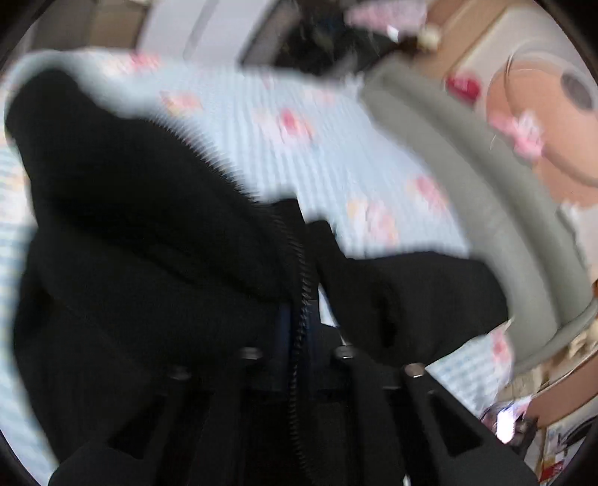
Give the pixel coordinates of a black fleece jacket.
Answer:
(131,243)

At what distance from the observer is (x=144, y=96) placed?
461mm

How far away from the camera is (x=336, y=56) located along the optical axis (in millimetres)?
1311

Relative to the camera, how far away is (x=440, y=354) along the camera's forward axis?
32.3cm

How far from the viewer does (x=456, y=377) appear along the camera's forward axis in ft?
1.163

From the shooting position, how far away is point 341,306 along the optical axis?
0.327 meters

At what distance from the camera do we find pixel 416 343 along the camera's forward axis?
30.8 cm

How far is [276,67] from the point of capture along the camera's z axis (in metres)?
1.366

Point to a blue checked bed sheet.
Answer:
(336, 150)
